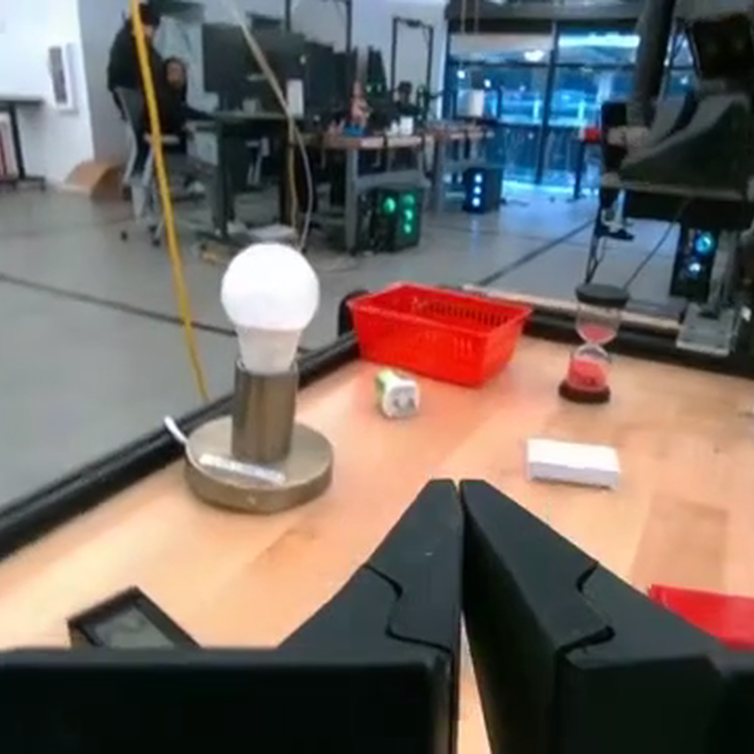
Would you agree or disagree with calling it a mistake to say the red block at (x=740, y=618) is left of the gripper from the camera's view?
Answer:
Agree.
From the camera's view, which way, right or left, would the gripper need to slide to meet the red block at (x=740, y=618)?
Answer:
Right.
